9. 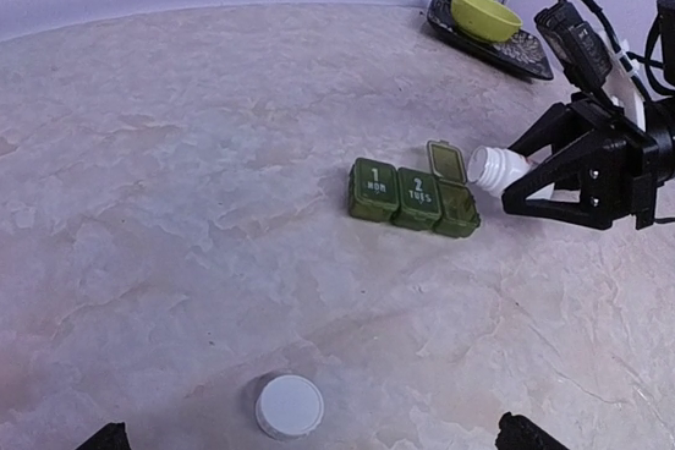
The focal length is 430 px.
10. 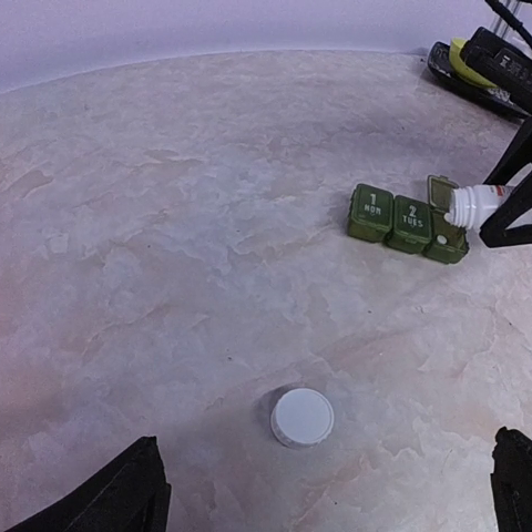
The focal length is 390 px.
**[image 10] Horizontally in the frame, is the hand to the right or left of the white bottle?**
left

